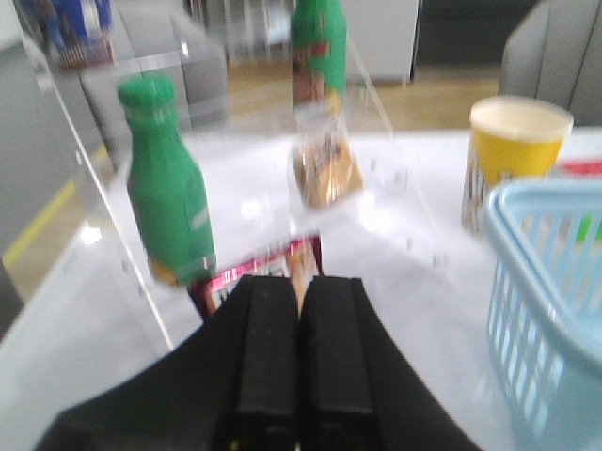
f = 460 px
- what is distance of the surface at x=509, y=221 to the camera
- Close to 38.2 cm.
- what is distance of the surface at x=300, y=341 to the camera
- Close to 9.1 cm.
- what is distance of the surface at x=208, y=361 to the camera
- Close to 7.8 cm.
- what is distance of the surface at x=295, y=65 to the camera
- Close to 54.1 cm.
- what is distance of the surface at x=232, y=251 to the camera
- Close to 64.9 cm.
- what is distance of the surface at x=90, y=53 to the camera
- Close to 44.4 cm.
